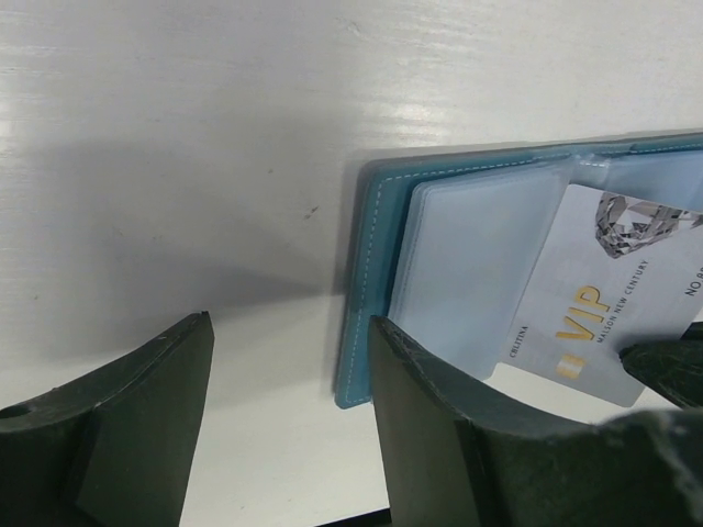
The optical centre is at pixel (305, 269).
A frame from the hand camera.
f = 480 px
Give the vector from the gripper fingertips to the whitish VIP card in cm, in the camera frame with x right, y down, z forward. (11.9, -2.0, 1.3)
